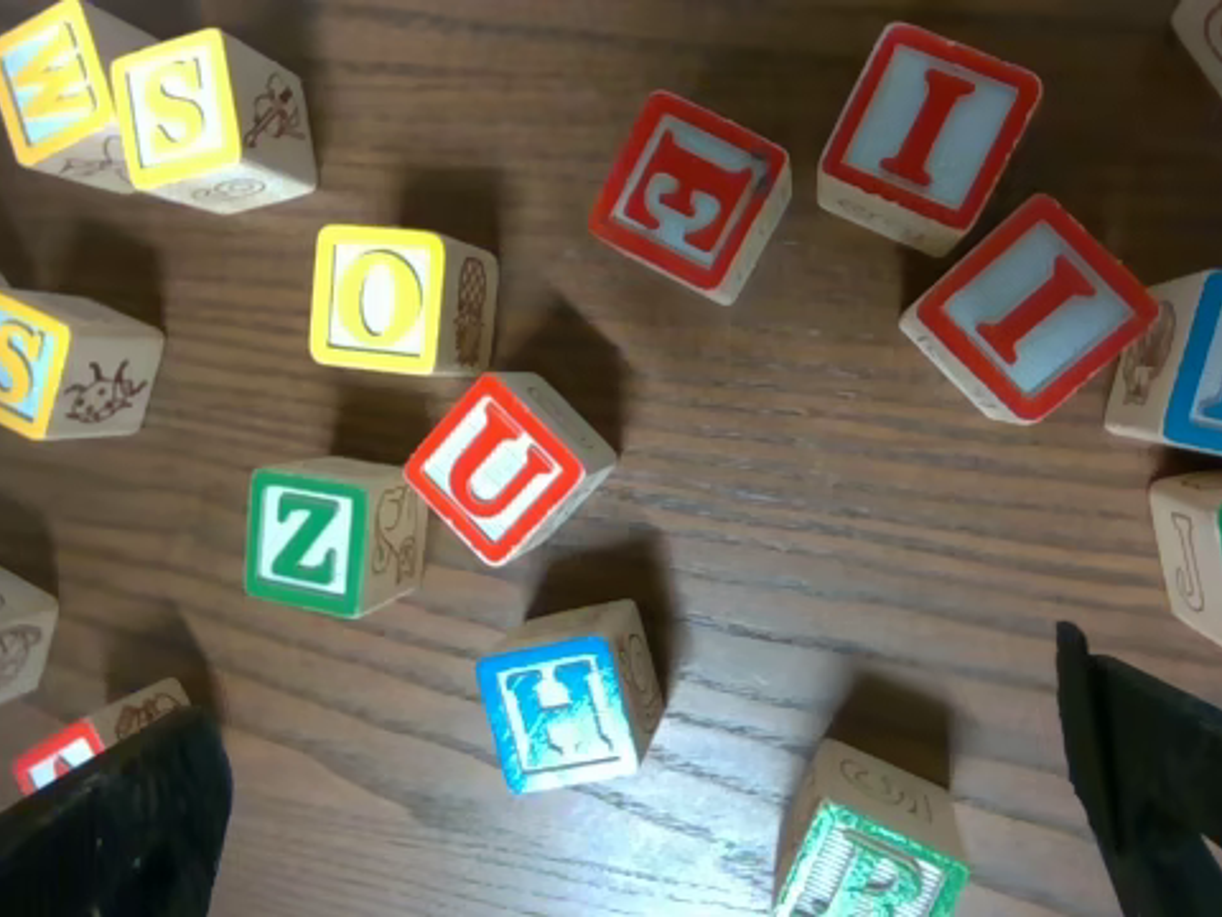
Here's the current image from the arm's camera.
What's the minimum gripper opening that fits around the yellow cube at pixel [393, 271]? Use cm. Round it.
4
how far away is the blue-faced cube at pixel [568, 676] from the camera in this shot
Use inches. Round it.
7
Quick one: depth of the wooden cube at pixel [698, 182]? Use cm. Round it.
16
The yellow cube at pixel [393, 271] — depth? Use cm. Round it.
17
